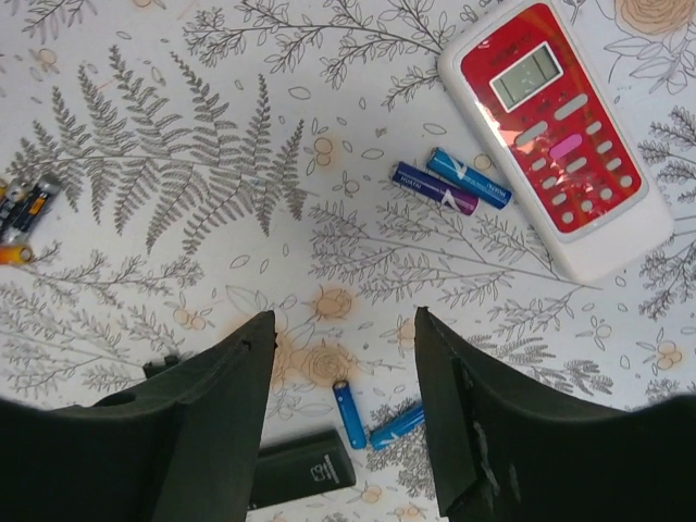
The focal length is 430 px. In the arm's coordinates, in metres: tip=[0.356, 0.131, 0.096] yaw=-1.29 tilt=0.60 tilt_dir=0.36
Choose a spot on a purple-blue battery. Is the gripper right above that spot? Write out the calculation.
Purple-blue battery: pixel (409, 176)
Where the gripper would land: (355, 260)
Error right in the image ≈ 0.025 m
Error up in the image ≈ 0.045 m
Image right, in the arm's axes = (cos(yaw), sin(yaw)) = (cos(-1.29), sin(-1.29)) = (0.277, -0.961)
Image up, in the arm's axes = (-sin(yaw), cos(yaw)) = (0.961, 0.277)
Move = error right × image right + error up × image up = 0.025 × (0.277, -0.961) + 0.045 × (0.961, 0.277) = (0.050, -0.012) m
Target = tip + move = (0.356, 0.131) + (0.050, -0.012) = (0.406, 0.119) m
Distance to move = √(0.050² + (-0.012)²) = 0.051 m
Lined up (within 0.02 m)? 0.051 ≥ 0.02, so no
